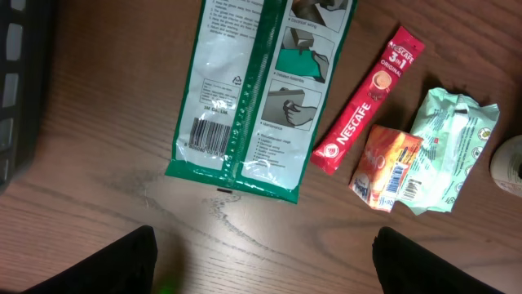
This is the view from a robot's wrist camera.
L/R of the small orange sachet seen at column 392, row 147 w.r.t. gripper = right
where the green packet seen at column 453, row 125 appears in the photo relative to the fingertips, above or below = above
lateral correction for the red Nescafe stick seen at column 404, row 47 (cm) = 13.6 right
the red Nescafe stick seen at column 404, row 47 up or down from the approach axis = up
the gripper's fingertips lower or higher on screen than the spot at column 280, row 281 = higher
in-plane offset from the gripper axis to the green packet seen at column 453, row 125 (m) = 0.189 right, 0.022 down
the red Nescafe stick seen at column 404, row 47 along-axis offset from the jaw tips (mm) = 198
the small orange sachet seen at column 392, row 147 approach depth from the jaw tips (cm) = 13.8
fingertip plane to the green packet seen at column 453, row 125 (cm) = 17.2
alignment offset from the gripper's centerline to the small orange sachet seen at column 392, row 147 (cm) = 11.4 right, 3.0 down
